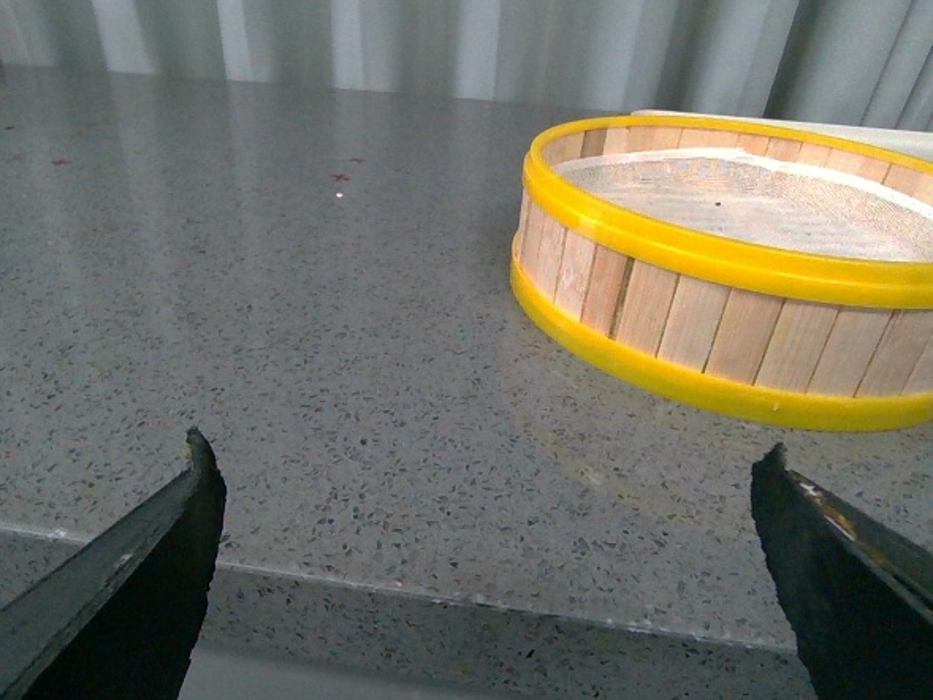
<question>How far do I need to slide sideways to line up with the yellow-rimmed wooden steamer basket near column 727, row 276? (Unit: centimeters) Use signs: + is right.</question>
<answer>9.4</answer>
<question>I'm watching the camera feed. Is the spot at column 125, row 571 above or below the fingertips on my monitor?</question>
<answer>below</answer>
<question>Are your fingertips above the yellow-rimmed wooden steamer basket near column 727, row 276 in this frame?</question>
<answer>no</answer>
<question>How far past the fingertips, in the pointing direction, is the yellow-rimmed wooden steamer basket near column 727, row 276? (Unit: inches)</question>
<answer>4.8</answer>
